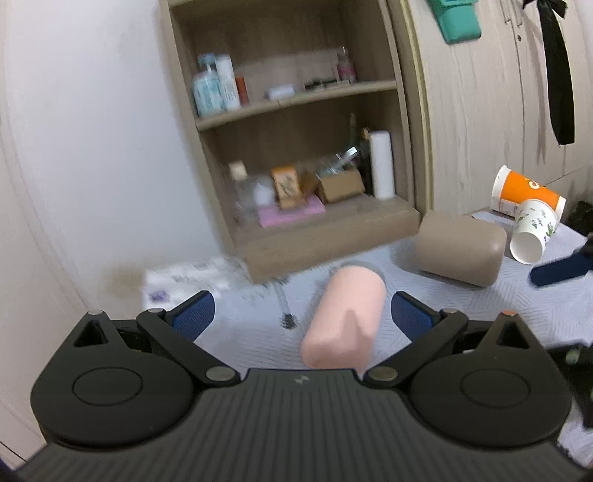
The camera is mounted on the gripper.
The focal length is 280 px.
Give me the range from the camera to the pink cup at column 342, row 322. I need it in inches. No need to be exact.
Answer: 9 in
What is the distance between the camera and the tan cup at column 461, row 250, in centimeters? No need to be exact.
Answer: 26 cm
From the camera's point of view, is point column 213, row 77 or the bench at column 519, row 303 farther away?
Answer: point column 213, row 77
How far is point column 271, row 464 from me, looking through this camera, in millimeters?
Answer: 34 mm
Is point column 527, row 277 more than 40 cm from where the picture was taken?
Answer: no
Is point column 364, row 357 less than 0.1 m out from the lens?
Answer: no
